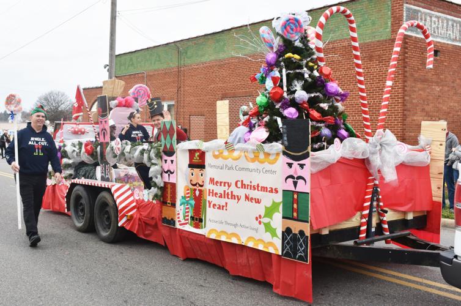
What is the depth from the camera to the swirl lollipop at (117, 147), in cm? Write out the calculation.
Edges: (117, 137), (118, 155)
Real size across the line of sight ≈ 26.9 cm
Apparent size = √((118 − 117)² + (155 − 137)²) = 18 px
Focal length ≈ 420 px
Depth = focal length × real size / apparent size = 420 × 26.9 / 18 = 627.7 cm
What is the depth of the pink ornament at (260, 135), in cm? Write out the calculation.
Edges: (250, 134), (268, 134)
Real size across the line of sight ≈ 21.8 cm
Apparent size = 268 − 250 = 18 px
Depth = focal length × real size / apparent size = 420 × 21.8 / 18 = 508.7 cm
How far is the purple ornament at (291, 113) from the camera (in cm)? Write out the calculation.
Edges: (282, 112), (298, 112)
Real size across the line of sight ≈ 18.3 cm
Apparent size = 298 − 282 = 16 px
Depth = focal length × real size / apparent size = 420 × 18.3 / 16 = 480.4 cm
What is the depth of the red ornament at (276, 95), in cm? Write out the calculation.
Edges: (276, 86), (276, 102)
Real size across the line of sight ≈ 19.2 cm
Apparent size = 102 − 86 = 16 px
Depth = focal length × real size / apparent size = 420 × 19.2 / 16 = 504.0 cm
